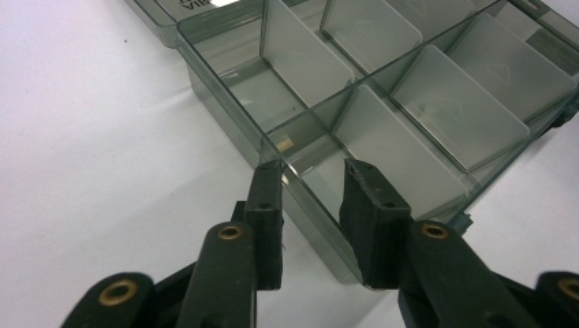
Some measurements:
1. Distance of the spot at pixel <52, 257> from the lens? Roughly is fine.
12 centimetres
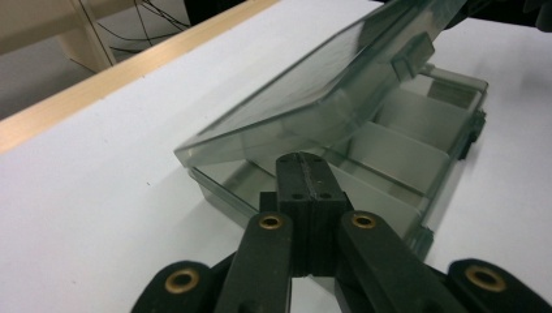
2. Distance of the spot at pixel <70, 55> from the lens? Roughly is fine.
169 centimetres
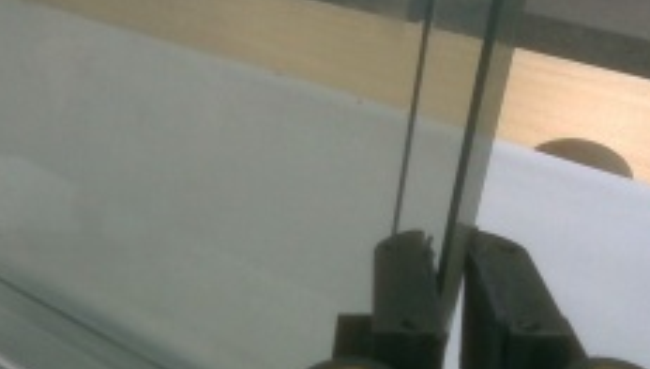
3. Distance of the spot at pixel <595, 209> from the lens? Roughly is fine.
23 centimetres
